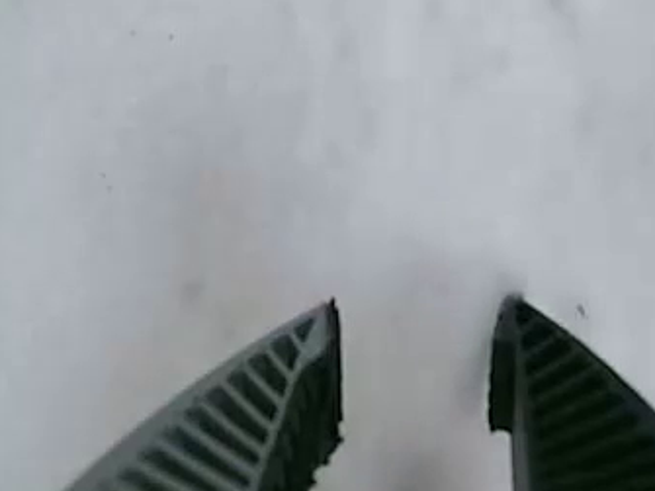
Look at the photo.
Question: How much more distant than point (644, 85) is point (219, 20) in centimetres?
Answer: 3.3

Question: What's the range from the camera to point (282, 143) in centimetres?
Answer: 17.0

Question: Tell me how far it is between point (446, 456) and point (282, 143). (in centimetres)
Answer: 6.4

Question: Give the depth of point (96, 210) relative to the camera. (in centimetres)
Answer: 18.4

